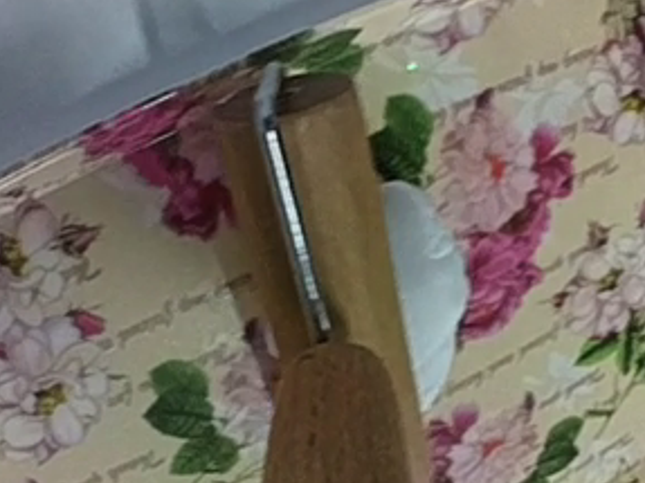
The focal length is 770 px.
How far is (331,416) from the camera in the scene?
0.386ft

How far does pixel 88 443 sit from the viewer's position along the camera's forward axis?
7.50 inches

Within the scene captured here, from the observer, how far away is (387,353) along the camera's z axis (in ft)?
0.509

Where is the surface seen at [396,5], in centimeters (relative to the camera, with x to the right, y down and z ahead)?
(1.8, -5.7, 17.8)

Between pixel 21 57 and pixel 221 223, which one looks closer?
pixel 21 57

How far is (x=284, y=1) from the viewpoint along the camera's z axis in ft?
0.591

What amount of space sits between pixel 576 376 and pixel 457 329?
53mm

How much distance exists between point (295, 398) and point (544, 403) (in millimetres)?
136

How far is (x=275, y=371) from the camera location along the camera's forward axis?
20.2cm

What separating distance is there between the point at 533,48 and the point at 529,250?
58 millimetres

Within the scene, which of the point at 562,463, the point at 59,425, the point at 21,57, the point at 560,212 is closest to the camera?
the point at 21,57

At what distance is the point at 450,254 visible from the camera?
0.668ft

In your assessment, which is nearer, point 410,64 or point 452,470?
point 410,64

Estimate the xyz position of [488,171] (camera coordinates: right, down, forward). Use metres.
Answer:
(0.046, -0.019, 0.206)

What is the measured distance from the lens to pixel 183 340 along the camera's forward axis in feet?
0.629

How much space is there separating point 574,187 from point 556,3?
54mm

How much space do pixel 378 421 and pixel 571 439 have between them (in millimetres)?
152

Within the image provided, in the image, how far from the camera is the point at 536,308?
224 mm

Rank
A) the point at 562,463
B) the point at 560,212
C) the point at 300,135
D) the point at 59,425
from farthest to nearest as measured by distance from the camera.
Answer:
1. the point at 562,463
2. the point at 560,212
3. the point at 59,425
4. the point at 300,135

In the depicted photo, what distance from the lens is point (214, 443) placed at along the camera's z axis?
0.202 metres

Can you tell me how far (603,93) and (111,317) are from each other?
0.151 meters

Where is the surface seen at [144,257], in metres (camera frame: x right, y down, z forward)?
(-0.043, 0.004, 0.183)

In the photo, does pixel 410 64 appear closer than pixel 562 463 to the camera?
Yes
